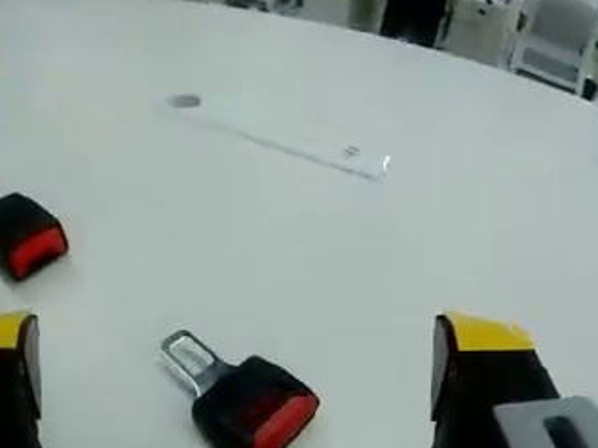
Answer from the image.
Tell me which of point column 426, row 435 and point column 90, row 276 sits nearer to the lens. point column 426, row 435
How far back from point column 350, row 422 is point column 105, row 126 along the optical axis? approximately 0.201 metres
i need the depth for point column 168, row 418 approximately 0.186 metres
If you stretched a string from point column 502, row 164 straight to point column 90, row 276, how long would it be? approximately 0.460 metres
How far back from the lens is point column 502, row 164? approximately 0.457 metres
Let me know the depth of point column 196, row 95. approximately 0.496 metres
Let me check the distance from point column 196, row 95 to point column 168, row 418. approximately 0.419 metres
